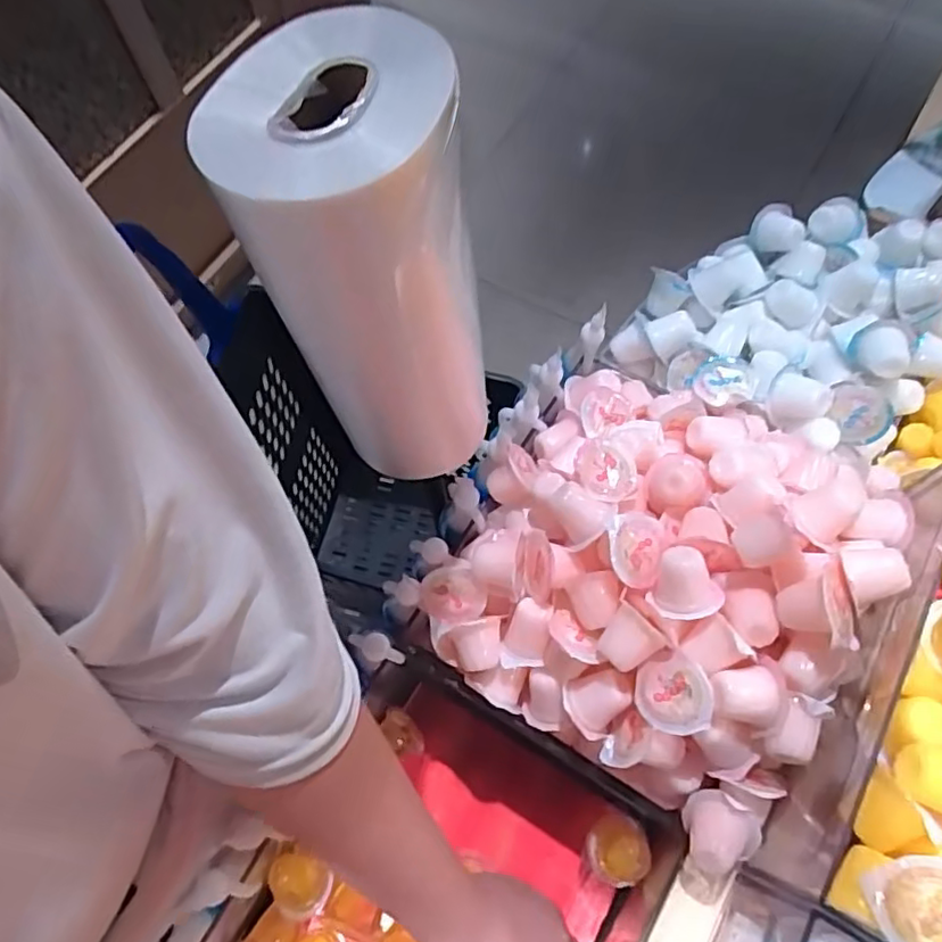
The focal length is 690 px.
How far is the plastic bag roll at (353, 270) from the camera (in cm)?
37.2
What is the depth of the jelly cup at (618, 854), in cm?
50.9
